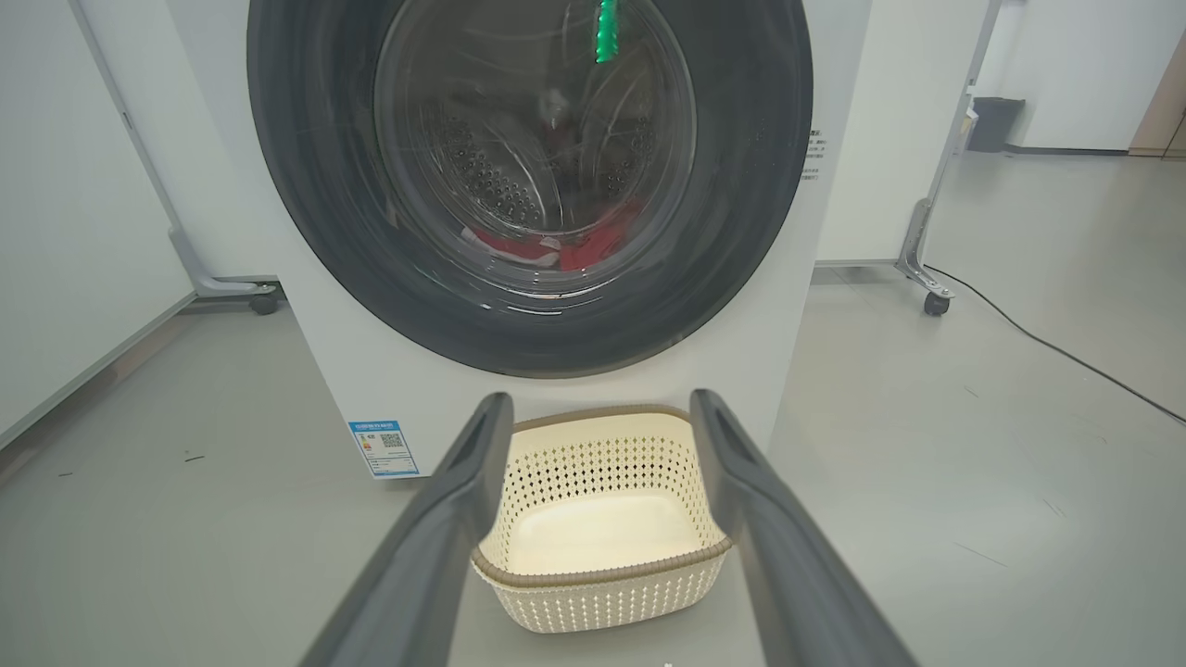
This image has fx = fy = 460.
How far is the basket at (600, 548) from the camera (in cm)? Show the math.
True span ≈ 22.5 cm
Endpoints: (576, 413), (615, 625)
Span in the image = √((615 - 576)² + (625 - 413)²) = 216 px
Distance from the camera = focal length × true span / span in the image = 460 × 22.5 / 216 = 47.9 cm
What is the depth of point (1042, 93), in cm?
212.4
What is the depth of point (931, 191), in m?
0.997
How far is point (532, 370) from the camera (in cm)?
48.0
